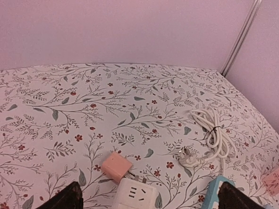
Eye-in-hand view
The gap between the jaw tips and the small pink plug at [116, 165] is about eighteen centimetres.
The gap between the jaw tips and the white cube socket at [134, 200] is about thirteen centimetres.
